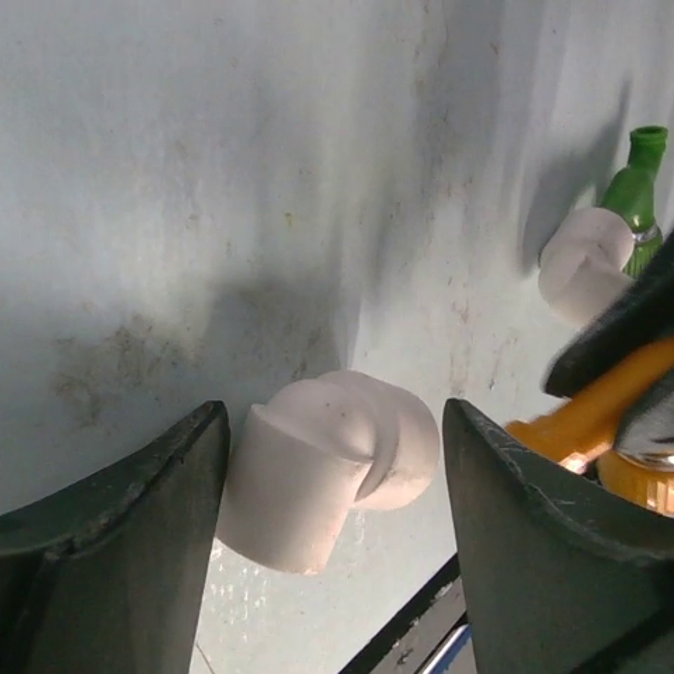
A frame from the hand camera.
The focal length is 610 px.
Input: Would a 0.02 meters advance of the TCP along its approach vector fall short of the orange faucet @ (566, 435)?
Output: No
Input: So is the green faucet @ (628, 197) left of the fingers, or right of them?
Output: right
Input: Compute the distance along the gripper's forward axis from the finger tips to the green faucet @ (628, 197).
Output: Around 0.181 meters forward.
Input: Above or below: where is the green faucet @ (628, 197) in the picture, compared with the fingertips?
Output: The green faucet @ (628, 197) appears above the fingertips in the picture.
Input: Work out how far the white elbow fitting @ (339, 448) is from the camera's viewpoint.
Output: 0.135 meters or so.
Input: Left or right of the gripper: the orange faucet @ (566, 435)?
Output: Right.
